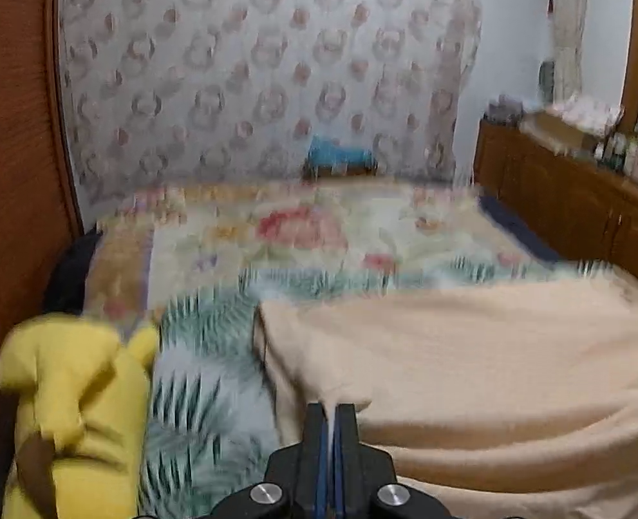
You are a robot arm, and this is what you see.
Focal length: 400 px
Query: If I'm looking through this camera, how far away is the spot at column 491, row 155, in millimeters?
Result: Roughly 2159 millimeters
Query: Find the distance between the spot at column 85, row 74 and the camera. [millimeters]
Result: Roughly 1621 millimeters
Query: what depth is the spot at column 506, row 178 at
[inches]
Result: Roughly 80.3 inches
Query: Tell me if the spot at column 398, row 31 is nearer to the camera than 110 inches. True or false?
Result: True
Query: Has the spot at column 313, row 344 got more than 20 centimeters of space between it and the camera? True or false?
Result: True
